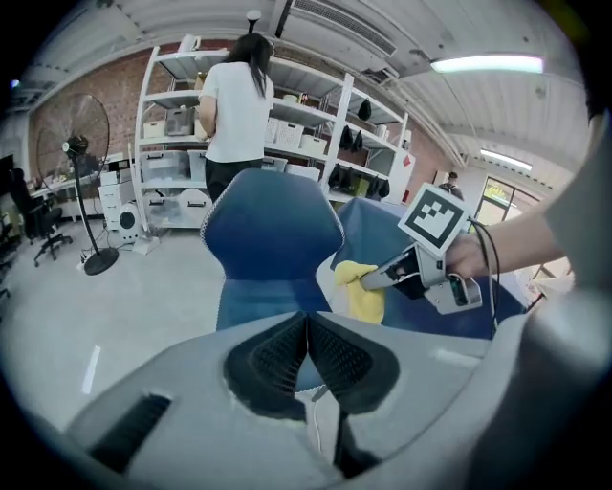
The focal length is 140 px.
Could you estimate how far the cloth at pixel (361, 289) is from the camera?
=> approximately 24 centimeters
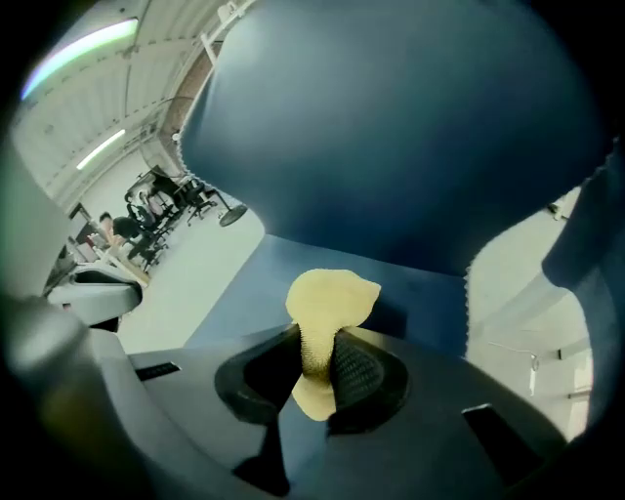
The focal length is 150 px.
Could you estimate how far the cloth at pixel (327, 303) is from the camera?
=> approximately 11 centimeters
